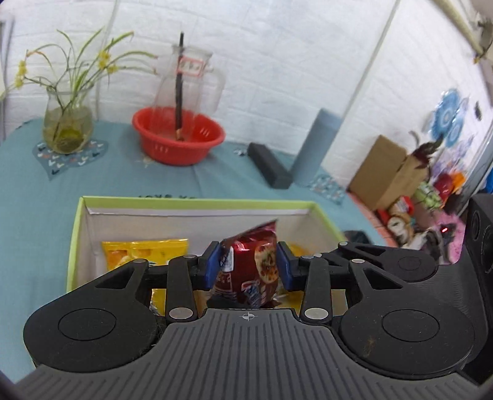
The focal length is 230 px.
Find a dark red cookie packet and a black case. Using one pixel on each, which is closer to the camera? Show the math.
Dark red cookie packet: pixel (255, 246), depth ≈ 13.9 cm
Black case: pixel (270, 169), depth ≈ 47.8 cm
Comparison: 13.9 < 47.8
Closer to the camera: dark red cookie packet
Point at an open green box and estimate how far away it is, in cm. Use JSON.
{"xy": [197, 201], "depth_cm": 22.1}
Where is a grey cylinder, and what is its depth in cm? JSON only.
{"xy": [317, 147], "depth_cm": 48.4}
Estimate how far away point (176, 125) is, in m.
0.42
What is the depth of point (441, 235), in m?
0.60
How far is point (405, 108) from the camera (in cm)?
68.7
